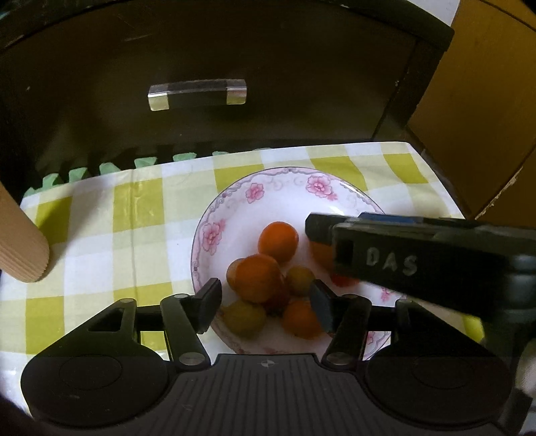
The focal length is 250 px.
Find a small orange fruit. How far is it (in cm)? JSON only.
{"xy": [278, 239], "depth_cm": 19.5}
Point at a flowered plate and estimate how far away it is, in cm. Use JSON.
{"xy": [285, 194], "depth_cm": 24.0}
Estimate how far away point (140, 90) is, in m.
0.188
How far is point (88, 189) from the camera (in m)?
0.224
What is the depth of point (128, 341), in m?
0.063
